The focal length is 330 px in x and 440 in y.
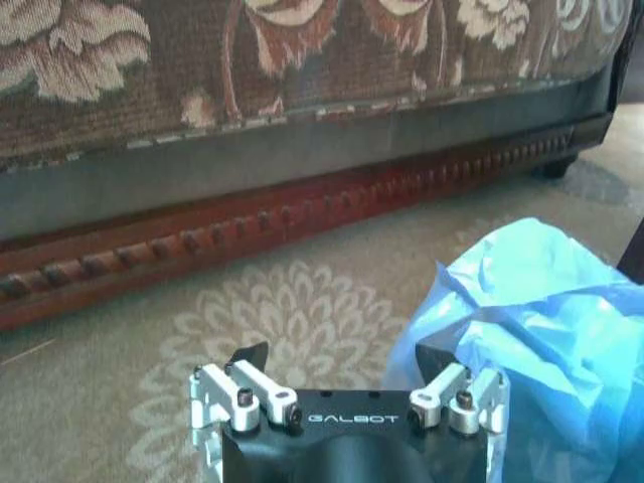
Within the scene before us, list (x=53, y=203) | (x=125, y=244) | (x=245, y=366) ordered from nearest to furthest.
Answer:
(x=245, y=366) < (x=53, y=203) < (x=125, y=244)

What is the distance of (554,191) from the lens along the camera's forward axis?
104.1cm

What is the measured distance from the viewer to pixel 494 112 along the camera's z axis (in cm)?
76.5

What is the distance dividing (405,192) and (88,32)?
55.5 cm

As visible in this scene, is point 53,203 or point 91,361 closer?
point 53,203

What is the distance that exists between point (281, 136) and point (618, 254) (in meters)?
0.884

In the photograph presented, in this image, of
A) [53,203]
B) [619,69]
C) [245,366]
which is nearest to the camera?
[245,366]

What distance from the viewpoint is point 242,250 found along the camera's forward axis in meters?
0.541

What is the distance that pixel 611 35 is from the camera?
2.418ft

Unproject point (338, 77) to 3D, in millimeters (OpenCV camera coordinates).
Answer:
(15, -161, 420)

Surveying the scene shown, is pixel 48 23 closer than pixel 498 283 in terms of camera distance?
No

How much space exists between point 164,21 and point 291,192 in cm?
27.8

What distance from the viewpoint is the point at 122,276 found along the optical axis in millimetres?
457

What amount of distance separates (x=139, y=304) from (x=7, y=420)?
0.189 meters

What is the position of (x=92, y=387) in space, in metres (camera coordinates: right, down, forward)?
(-0.329, 0.150, 0.454)

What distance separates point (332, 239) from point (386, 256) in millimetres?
124

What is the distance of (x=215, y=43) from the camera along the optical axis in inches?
13.29

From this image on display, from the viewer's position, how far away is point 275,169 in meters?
0.530

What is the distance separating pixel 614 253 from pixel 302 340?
0.823 meters

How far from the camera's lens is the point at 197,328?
53.7 cm

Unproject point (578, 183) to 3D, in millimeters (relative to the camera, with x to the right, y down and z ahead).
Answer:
(847, -156, 1097)

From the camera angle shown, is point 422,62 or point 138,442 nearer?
point 138,442

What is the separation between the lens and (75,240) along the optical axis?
414mm
